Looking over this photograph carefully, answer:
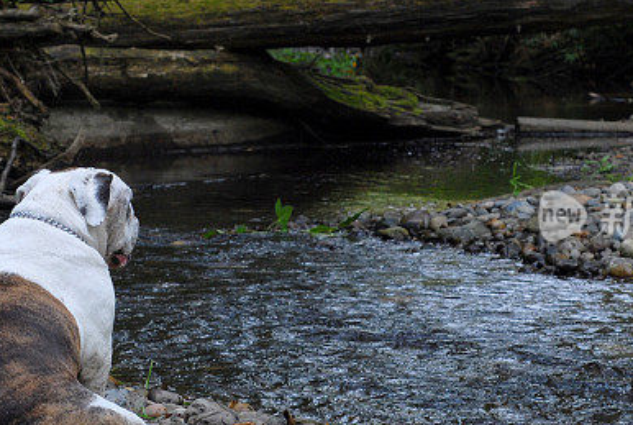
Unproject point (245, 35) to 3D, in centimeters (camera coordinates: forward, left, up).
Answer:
(1332, 94, 231)

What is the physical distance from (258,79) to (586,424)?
31.6 feet

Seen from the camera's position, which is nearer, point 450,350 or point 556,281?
point 450,350

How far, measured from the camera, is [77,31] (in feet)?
36.0

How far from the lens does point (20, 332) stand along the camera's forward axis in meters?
3.73

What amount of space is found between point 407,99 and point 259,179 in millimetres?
4164

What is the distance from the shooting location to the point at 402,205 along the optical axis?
1041cm

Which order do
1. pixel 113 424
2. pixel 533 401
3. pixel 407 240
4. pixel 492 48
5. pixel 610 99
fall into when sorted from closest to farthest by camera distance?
1. pixel 113 424
2. pixel 533 401
3. pixel 407 240
4. pixel 610 99
5. pixel 492 48

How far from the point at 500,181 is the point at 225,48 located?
416 cm

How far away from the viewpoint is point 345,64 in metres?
20.2

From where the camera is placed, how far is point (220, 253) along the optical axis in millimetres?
8472

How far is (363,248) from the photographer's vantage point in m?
8.88

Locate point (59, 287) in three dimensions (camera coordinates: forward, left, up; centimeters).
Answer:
(423, 108, -32)

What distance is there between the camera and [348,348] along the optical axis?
6.06 meters

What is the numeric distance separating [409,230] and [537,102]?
476 inches

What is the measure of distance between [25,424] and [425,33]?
1086cm

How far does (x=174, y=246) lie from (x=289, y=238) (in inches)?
43.2

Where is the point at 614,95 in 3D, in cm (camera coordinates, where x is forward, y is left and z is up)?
(2186, -620, 243)

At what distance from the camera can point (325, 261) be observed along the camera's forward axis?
27.2 ft

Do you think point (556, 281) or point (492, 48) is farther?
point (492, 48)

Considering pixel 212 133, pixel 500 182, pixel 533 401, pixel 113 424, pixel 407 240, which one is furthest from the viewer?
pixel 212 133

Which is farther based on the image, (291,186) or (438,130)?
(438,130)

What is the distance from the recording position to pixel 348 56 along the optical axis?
23050 millimetres
